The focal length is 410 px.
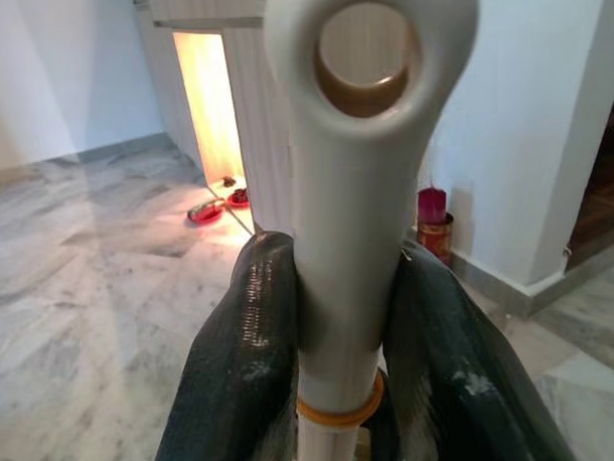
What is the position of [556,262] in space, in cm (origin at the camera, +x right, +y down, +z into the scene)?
(64.6, 8.2, 105.9)

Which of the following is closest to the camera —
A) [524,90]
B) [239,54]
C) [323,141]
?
[323,141]

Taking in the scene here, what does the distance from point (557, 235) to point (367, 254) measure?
1102mm

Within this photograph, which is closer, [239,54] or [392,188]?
[392,188]

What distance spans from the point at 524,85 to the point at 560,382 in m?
0.666

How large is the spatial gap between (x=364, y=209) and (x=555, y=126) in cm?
97.1

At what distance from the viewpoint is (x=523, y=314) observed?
42.52 inches

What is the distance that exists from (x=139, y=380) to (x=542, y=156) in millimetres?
1090

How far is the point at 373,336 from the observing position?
0.281ft

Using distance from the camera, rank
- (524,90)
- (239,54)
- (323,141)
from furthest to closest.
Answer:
(239,54) > (524,90) > (323,141)

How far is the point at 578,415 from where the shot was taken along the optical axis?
85.7 centimetres

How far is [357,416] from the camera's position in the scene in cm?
10.4

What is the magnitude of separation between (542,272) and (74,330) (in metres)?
1.311

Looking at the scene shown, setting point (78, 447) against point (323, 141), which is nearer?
point (323, 141)

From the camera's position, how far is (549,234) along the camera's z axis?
38.38 inches

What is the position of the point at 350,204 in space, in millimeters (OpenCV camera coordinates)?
(7, -4, 65)

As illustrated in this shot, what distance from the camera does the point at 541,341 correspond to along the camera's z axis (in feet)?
3.342

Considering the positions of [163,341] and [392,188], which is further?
[163,341]

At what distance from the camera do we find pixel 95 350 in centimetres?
113.2

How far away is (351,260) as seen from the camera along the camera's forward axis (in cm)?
7.1

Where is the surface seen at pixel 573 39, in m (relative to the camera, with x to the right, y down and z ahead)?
(0.519, -0.372, 0.791)

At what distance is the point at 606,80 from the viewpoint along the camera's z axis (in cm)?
81.8
